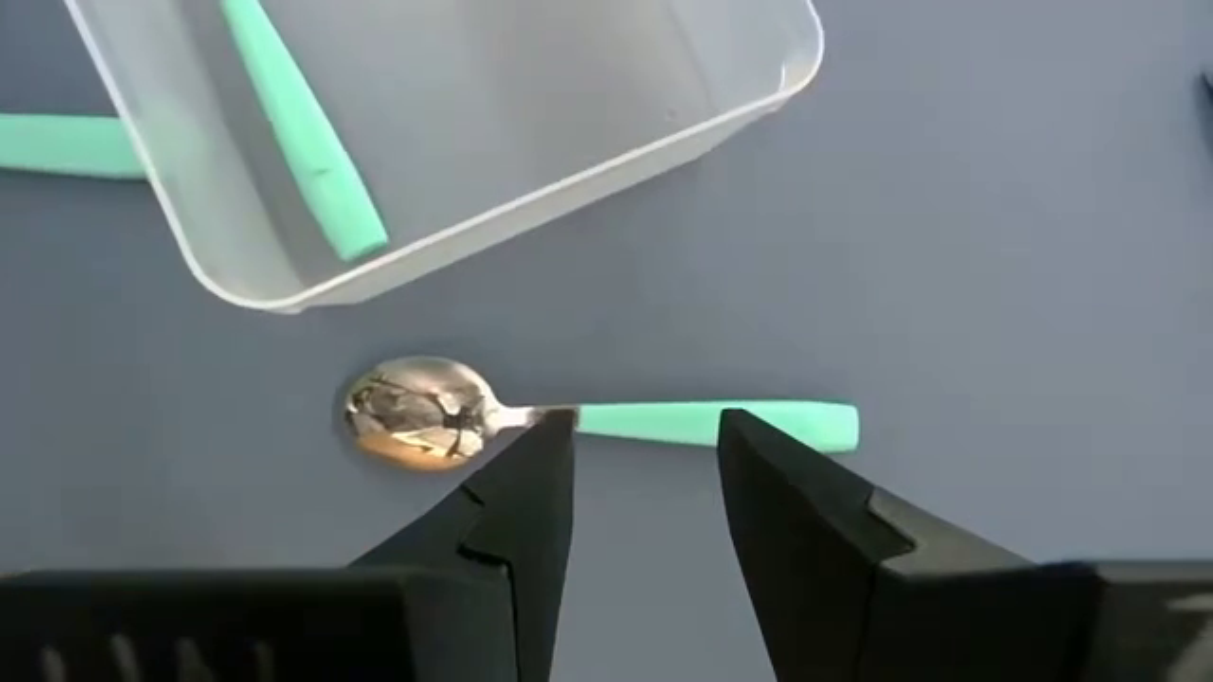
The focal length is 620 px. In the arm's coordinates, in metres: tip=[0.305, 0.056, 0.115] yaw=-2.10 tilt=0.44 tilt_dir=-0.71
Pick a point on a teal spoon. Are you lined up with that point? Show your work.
Teal spoon: pixel (590, 413)
Spot straight below the gripper: (603, 415)
Offset right in the picture ≈ -0.005 m
Offset up in the picture ≈ 0.001 m
Picture right, in the arm's axes = (cos(yaw), sin(yaw)) = (cos(-2.10), sin(-2.10)) = (-0.505, -0.863)
Picture up, in the arm's axes = (-sin(yaw), cos(yaw)) = (0.863, -0.505)
Move = offset right × picture right + offset up × picture up = -0.005 × (-0.505, -0.863) + 0.001 × (0.863, -0.505) = (0.003, 0.004) m
Goal = tip + move = (0.305, 0.056) + (0.003, 0.004) = (0.308, 0.060) m
Distance to move = √(0.003² + 0.004²) = 0.005 m
Lined up (within 0.02 m)? 0.005 < 0.02, so yes
